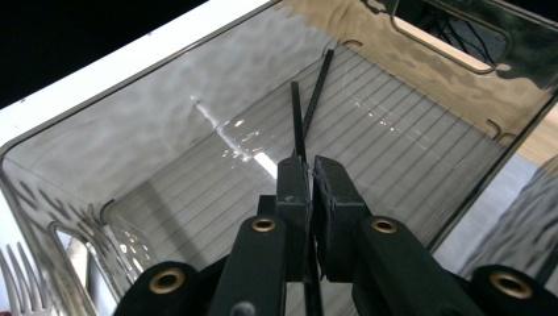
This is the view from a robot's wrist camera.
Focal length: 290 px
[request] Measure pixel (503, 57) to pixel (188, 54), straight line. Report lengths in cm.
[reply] 19.6 cm.
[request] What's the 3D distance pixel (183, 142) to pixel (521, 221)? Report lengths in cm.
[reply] 22.6 cm.
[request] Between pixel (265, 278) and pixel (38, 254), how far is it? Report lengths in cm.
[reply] 10.1 cm.
